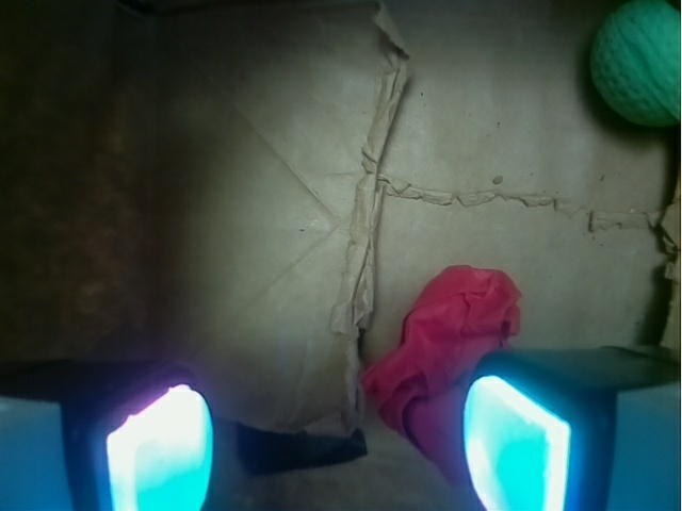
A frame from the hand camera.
**From where this photo was taken, how far away is the spot at [355, 250] (millimeters)? Answer in a sentence.**
It's 121 mm away.

**So how far away from us is the spot at [279, 484] in this picture (millimeters)? Tell me briefly.**
131 mm.

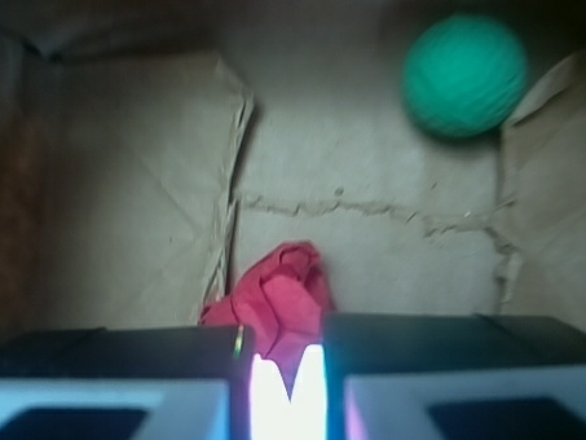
**From where this photo was taken, how far away is the spot at [131, 250] (millimeters)? Answer in a sentence.**
It's 177 mm away.

**So how far away from us is the spot at [117, 221] in this picture (millimeters)? Tell me briefly.**
178 mm.

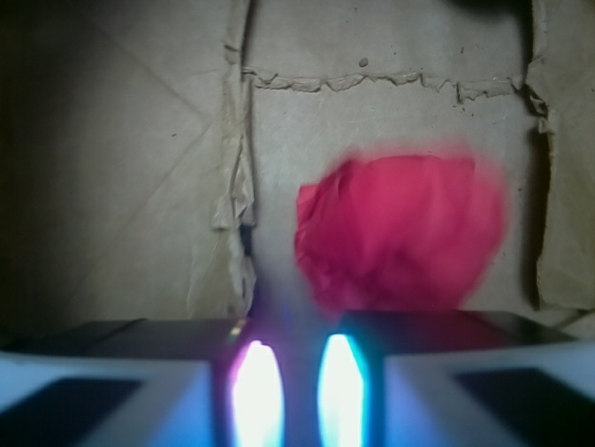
**From where this photo was taken, how far away is the spot at [202, 199] (millimeters)? Answer in a sentence.**
It's 106 mm away.

**So how far away from us is the spot at [285, 264] in this picture (millimeters)? Tell me briefly.**
112 mm.

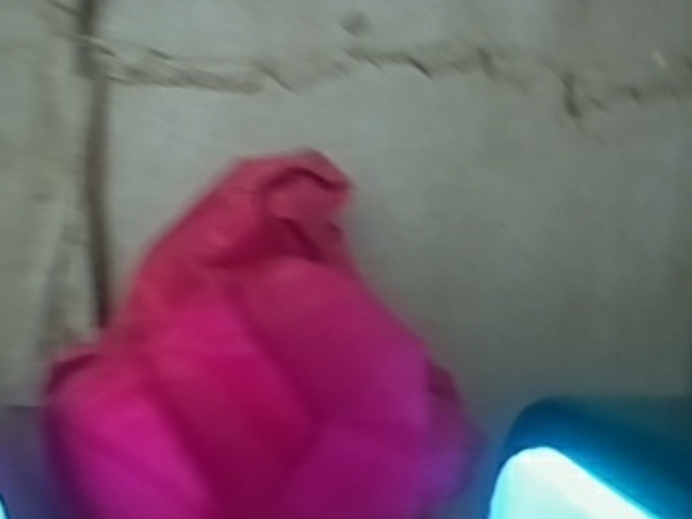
**From where this photo was taken, how far away is the spot at [317, 19] (millimeters)? Answer in a sentence.**
It's 105 mm away.

**So how far away from us is the spot at [134, 93] in this picture (millimeters)? Tell me briefly.**
101 mm.

